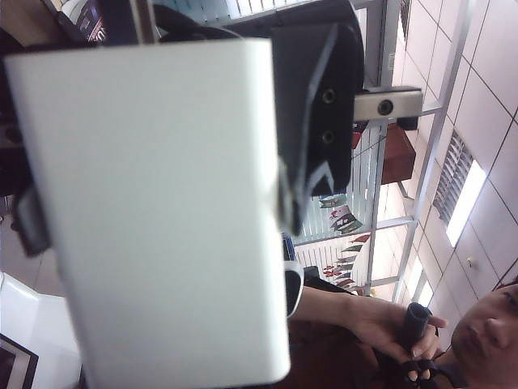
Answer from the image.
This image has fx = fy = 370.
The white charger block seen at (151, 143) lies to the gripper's left.
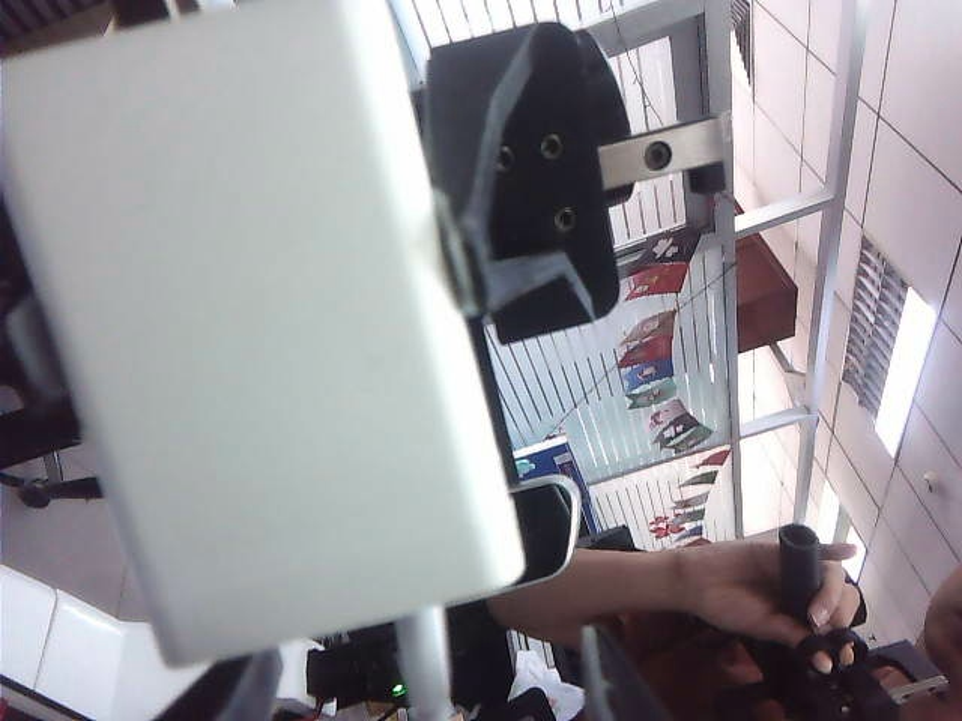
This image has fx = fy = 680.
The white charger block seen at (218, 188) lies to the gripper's left.
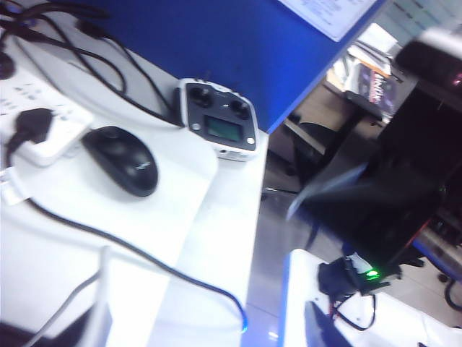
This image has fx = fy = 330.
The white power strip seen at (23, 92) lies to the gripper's left.
